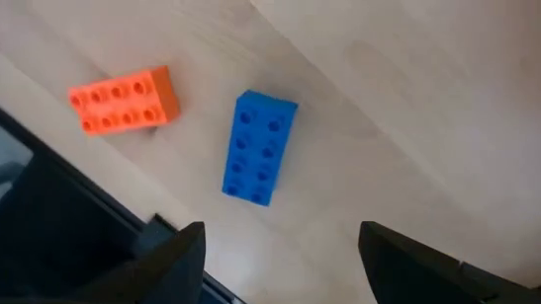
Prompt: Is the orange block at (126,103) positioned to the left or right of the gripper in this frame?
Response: left

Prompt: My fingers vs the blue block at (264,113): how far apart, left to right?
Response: left by 0.4 cm

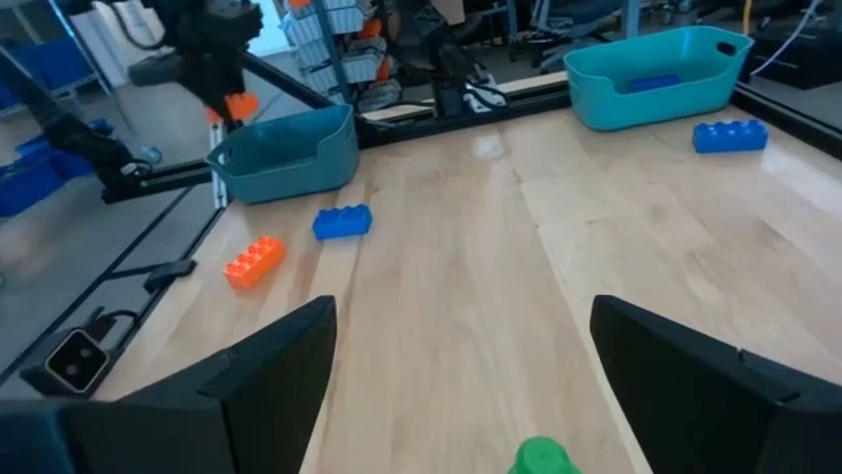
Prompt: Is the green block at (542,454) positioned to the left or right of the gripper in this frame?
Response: right

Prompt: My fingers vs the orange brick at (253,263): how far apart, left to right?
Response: left by 18.8 cm

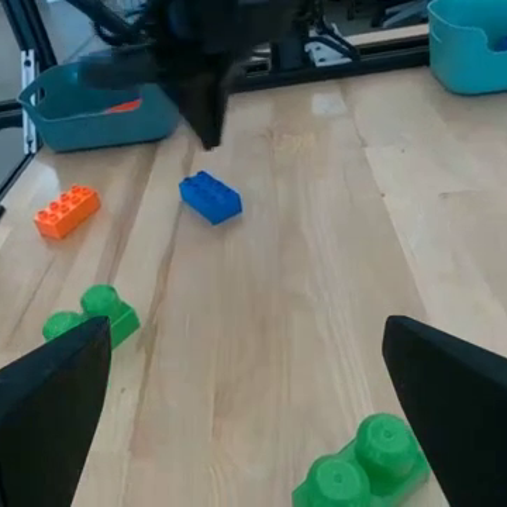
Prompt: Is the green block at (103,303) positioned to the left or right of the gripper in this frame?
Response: left

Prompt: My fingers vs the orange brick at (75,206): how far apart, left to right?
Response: left by 13.7 cm

